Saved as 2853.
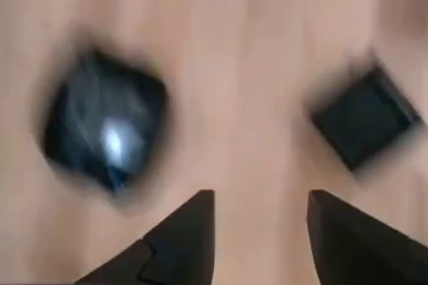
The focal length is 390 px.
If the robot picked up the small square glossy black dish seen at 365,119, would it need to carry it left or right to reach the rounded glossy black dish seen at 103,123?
left
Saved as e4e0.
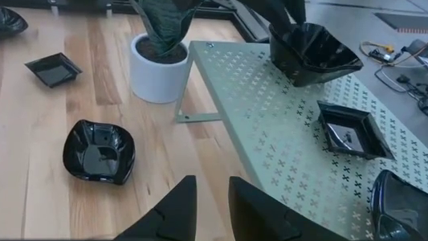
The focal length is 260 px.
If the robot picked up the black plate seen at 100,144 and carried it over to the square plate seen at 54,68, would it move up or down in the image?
up
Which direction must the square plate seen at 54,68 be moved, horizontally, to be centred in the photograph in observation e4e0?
right
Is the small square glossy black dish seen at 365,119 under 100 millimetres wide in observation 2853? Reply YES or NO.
YES
